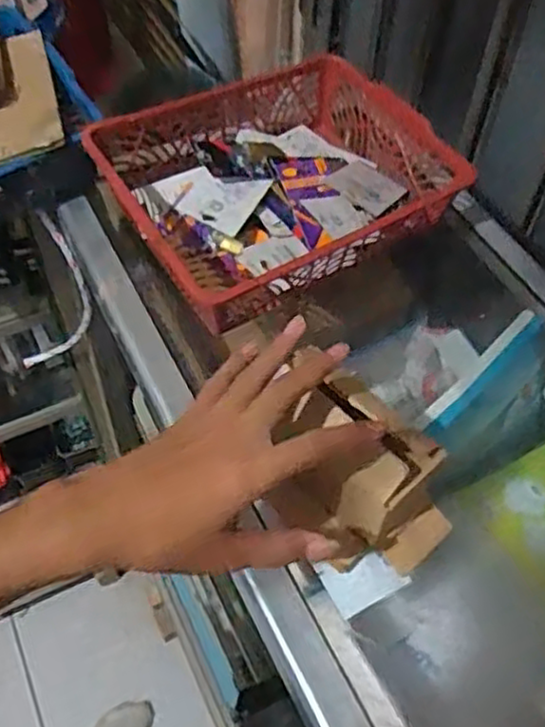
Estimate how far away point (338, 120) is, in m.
0.627
